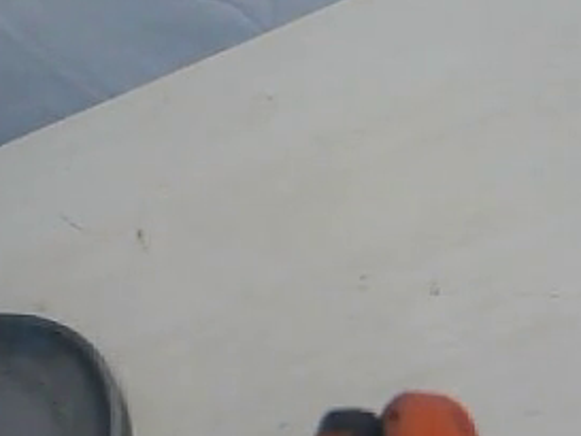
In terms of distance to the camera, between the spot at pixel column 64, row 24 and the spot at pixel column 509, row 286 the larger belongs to the spot at pixel column 64, row 24.
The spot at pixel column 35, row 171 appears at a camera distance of 62.2 cm.
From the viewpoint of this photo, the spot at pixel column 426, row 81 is 53.2 cm away.
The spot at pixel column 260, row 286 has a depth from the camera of 44.9 cm.
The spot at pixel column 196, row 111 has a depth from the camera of 60.6 cm.
